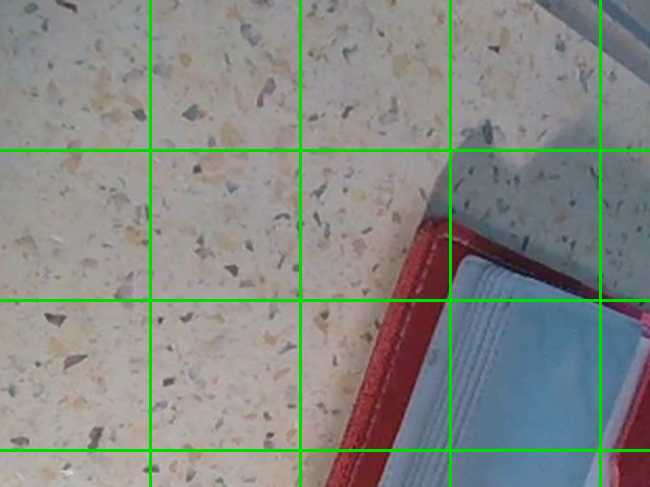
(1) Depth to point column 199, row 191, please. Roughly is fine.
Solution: About 13cm
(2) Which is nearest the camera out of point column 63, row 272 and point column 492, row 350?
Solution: Point column 63, row 272
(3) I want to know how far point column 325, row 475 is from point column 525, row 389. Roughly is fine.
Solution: About 5cm
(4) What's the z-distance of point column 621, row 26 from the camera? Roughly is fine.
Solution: About 19cm
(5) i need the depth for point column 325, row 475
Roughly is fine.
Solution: About 16cm
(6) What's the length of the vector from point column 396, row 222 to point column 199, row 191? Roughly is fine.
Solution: About 4cm
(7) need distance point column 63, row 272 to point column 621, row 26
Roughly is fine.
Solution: About 14cm
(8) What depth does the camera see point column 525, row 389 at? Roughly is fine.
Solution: About 17cm
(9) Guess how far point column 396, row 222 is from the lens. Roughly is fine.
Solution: About 16cm
